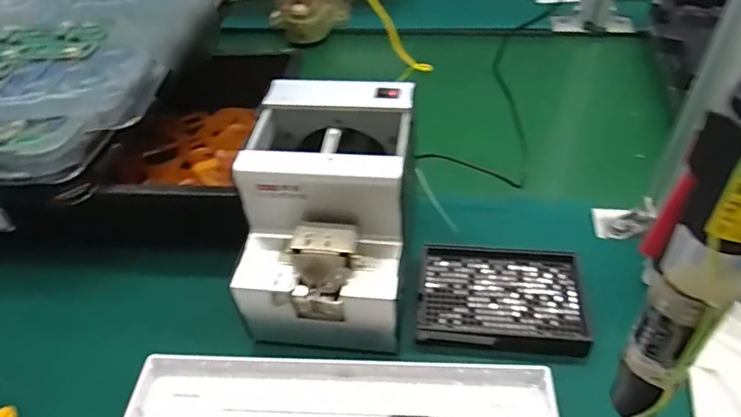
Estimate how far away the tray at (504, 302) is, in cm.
45.1
